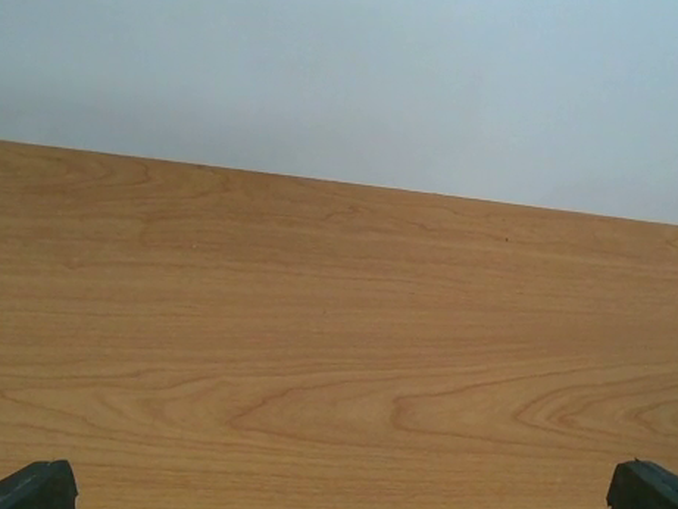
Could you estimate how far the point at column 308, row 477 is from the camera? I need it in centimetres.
Roughly 34.3 centimetres.
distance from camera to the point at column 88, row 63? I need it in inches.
It's about 15.9 inches away.
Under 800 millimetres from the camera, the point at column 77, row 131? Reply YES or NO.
YES
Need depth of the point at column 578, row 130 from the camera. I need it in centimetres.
The depth is 46.8 centimetres.
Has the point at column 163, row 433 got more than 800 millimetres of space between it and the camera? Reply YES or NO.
NO
